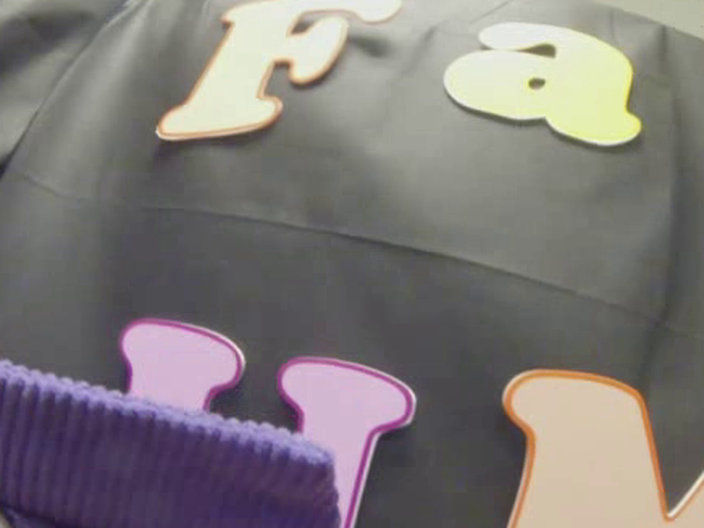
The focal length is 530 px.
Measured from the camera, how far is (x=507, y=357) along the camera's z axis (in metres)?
0.410

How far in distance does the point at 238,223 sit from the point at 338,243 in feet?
0.350

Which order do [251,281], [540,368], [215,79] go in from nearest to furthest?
[540,368], [251,281], [215,79]

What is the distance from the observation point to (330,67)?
0.613 m

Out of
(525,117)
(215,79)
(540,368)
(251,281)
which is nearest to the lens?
(540,368)

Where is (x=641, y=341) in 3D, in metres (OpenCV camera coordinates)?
(0.259, 0.068, 0.408)

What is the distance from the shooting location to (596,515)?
337 millimetres

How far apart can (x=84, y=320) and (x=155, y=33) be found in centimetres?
54.9

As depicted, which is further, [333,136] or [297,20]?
[297,20]

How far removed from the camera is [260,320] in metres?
0.456

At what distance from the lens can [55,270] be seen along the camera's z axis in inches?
20.57

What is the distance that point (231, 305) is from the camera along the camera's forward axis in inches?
18.39

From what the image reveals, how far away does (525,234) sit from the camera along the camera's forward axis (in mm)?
469

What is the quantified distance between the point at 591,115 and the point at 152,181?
1.634 feet

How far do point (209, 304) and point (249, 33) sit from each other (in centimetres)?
47.3

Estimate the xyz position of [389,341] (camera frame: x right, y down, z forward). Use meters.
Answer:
(0.032, 0.074, 0.431)

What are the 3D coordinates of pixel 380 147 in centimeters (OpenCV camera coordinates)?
(2.6, -14.1, 53.7)

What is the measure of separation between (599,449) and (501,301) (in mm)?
167

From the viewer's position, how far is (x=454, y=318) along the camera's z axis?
17.04 inches

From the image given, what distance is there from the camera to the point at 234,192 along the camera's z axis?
0.529 metres

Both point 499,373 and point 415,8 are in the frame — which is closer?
point 499,373

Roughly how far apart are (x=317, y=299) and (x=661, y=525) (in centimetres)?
38.3
